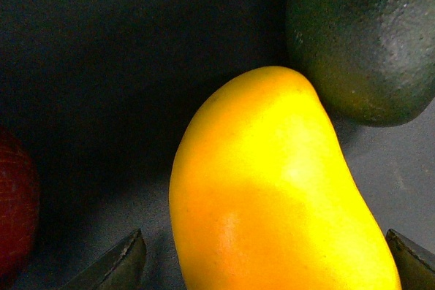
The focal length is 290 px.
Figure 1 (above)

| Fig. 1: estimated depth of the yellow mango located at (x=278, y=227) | 0.072 meters. |
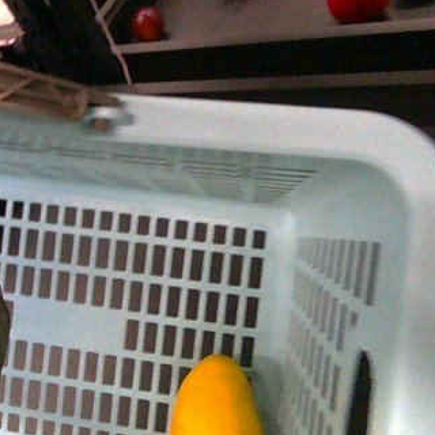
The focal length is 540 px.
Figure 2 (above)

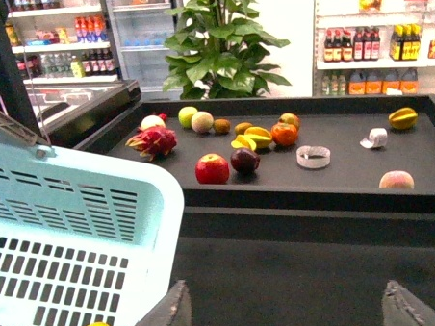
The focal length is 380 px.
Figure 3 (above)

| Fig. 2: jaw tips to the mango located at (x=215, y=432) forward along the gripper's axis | 0.120 meters. |
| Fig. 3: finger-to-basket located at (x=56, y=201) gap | 0.374 meters. |
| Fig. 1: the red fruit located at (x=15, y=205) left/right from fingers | 0.073 meters left. |
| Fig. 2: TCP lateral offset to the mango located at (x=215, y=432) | 0.017 meters right. |
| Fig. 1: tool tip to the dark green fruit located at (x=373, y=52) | 0.067 meters. |
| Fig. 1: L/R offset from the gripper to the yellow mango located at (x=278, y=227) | 0.003 meters right. |
